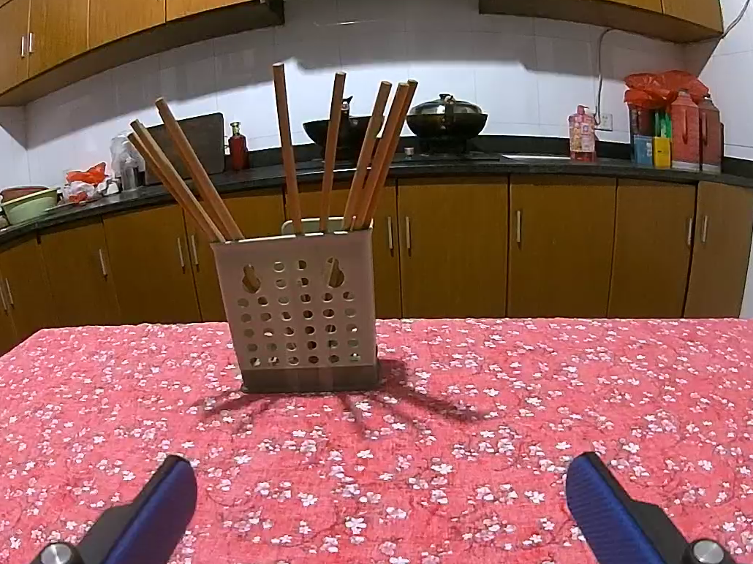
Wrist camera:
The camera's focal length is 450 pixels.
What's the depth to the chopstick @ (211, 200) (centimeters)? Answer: 31.4 centimeters
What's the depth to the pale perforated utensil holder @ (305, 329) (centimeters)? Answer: 37.7 centimeters
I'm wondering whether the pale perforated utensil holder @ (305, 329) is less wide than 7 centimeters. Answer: no
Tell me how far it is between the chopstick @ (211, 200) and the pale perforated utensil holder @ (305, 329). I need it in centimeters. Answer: 13.3 centimeters
